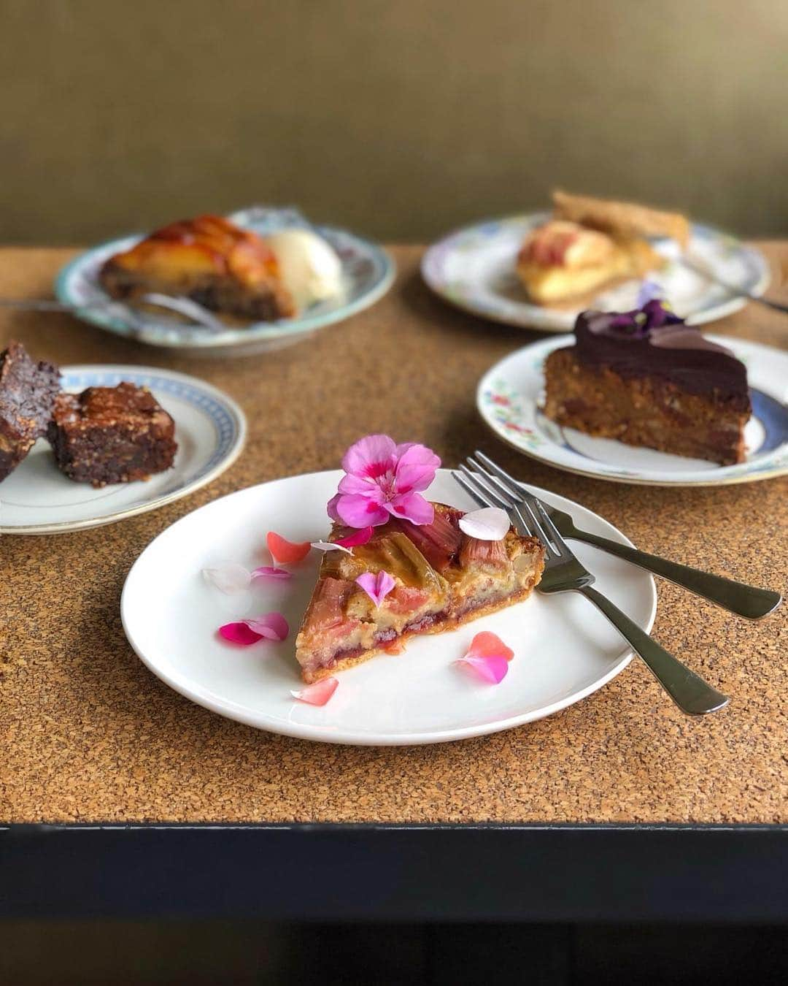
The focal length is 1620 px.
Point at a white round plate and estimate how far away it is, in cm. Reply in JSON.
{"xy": [380, 682], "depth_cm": 58.6}
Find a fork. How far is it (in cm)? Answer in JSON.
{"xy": [651, 563], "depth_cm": 62.7}
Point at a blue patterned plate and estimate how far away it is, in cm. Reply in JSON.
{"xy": [504, 298], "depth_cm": 97.5}
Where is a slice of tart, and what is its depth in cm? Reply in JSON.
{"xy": [418, 591], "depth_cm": 60.2}
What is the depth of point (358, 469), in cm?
64.4
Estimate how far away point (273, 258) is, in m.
0.971
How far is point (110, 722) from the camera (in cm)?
58.5
